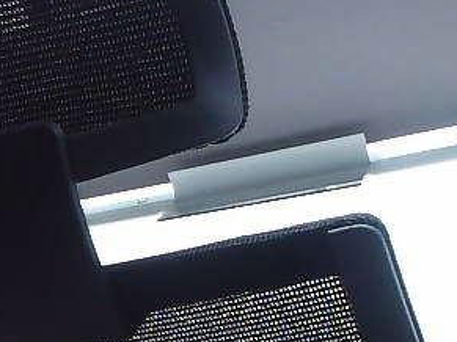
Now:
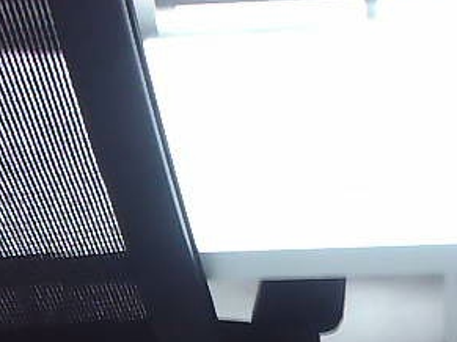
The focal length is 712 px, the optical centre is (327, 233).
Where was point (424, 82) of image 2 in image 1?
out of view
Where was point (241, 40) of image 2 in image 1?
[448, 163]
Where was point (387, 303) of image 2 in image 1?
out of view
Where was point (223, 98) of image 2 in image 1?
[445, 239]
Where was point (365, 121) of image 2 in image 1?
out of view
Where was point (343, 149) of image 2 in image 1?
out of view
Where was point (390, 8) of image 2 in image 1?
out of view
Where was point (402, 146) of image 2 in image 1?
out of view
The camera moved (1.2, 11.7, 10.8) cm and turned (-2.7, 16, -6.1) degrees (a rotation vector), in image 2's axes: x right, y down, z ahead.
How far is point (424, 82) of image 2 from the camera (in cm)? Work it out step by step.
Same point in image 1: out of view, so can't triangulate
Depth by eye ≈ 79.0 cm
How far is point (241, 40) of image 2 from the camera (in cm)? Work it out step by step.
Same point in image 1: (448, 163)
Lens distortion: small
Corrected for the turn = (448, 163) rotated by (2.7, -16, 6.1) degrees = (257, 132)
Shift in y = 132 - 40 = 92 px
Pixels from centre = 132 - 233 = -101 px
Depth = (focal length · move down - pixels from centre · move ahead) / shift = (712 · 11.7 - (-101) · 10.8) / 92 = (8330.4 - (-1090.8)) / 92 = 9421.2 / 92 = 102.4 cm
